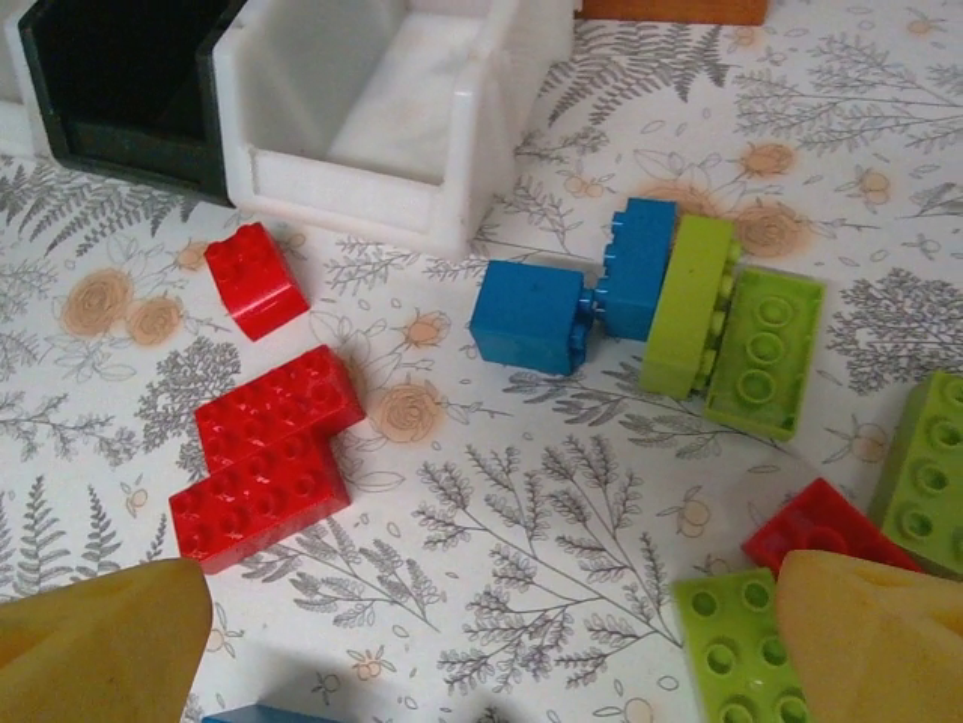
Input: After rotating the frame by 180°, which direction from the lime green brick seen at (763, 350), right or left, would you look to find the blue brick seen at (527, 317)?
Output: Right.
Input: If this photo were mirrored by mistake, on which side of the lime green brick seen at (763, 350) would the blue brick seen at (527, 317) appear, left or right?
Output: Right.
